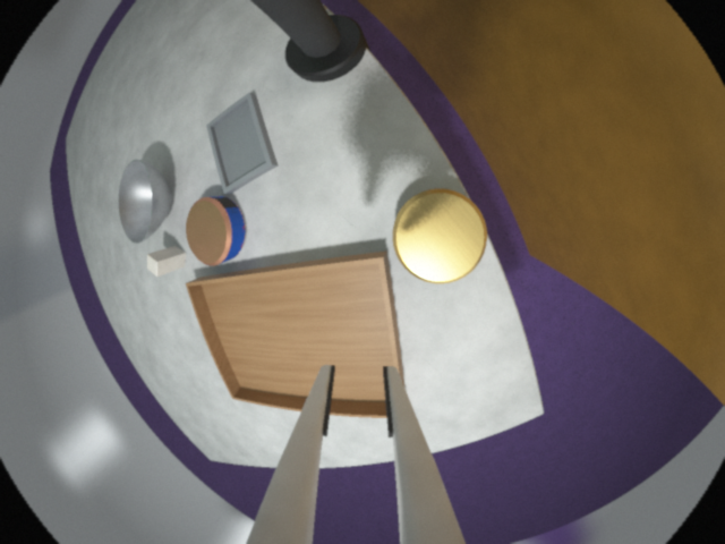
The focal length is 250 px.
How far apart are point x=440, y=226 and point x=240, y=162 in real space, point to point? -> 24 centimetres.
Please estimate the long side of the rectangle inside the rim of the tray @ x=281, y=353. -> 27 centimetres.
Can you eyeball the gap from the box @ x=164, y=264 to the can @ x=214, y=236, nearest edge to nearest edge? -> 5 centimetres.
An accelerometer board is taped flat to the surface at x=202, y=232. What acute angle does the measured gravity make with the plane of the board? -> 90°.
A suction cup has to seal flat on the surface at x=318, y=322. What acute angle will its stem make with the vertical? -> 0°.
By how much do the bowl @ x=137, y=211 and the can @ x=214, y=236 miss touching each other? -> 5 centimetres.
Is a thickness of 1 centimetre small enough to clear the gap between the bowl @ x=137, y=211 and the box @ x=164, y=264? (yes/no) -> Yes.
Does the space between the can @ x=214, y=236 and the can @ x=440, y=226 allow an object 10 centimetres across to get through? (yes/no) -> Yes.
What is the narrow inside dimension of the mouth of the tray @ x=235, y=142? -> 6 centimetres.
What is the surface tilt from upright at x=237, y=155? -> 90°.
